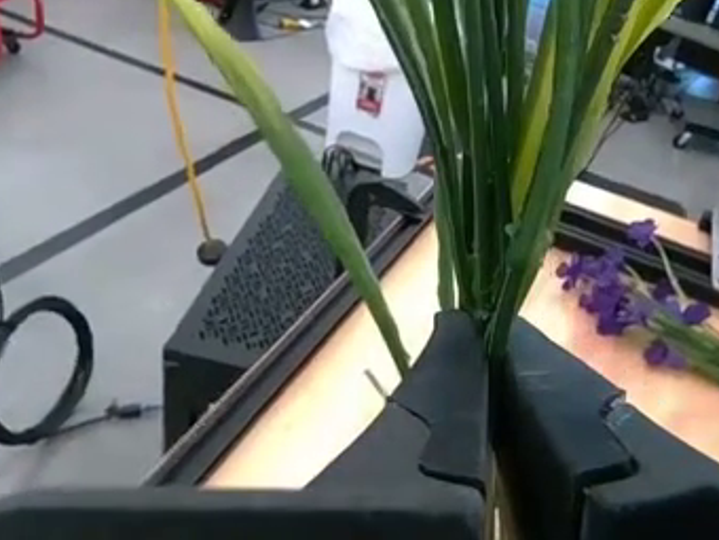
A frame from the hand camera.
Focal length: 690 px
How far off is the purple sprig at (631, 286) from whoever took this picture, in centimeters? 60 centimeters or so.
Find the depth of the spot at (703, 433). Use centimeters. About 51 centimeters from the camera.
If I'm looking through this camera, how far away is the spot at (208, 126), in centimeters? 271 centimeters.
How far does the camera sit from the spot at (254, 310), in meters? Maybe 0.93 meters.
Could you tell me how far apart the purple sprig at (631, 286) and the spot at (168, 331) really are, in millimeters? Roughly 1342 millimeters in a straight line.
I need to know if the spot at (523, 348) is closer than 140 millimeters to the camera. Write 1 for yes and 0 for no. 1
